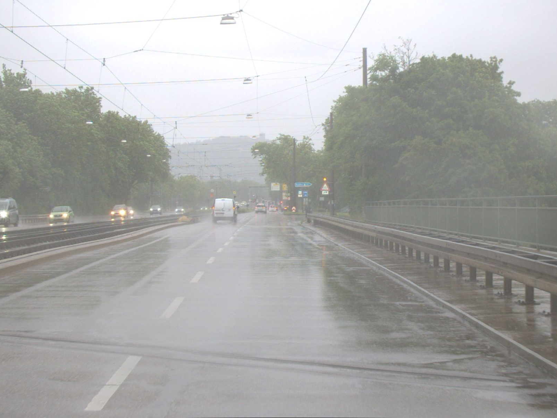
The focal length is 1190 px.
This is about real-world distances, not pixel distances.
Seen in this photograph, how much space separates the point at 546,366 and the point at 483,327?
3.02 metres

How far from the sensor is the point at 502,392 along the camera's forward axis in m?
9.45

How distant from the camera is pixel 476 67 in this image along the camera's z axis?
75462mm

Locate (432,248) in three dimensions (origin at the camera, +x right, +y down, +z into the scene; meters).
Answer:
(2.91, 0.74, 22.48)

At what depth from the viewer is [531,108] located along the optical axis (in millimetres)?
71570

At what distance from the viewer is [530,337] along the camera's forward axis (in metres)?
12.2

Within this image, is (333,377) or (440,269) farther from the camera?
(440,269)

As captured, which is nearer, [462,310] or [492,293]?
[462,310]

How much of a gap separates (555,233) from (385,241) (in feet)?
28.7

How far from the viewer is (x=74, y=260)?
27.8 metres

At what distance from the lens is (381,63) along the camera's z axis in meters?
75.7

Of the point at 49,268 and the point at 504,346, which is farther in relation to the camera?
the point at 49,268

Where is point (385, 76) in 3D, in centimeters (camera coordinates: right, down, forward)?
(686, -847, 7670)

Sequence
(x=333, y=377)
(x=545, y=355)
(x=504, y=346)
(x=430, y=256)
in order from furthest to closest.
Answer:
(x=430, y=256) → (x=504, y=346) → (x=545, y=355) → (x=333, y=377)

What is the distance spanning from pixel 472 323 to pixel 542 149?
5836 centimetres

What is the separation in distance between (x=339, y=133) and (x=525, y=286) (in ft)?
217

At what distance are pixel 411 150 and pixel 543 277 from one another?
61.7 meters

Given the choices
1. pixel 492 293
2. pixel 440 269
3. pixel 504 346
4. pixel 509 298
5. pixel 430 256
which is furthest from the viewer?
pixel 430 256

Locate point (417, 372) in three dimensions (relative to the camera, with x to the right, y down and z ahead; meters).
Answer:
(1.23, 1.43, 10.54)

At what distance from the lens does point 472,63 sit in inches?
2994

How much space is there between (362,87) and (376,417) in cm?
7144

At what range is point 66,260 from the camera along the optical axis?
87.0 ft

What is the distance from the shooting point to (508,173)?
219 feet
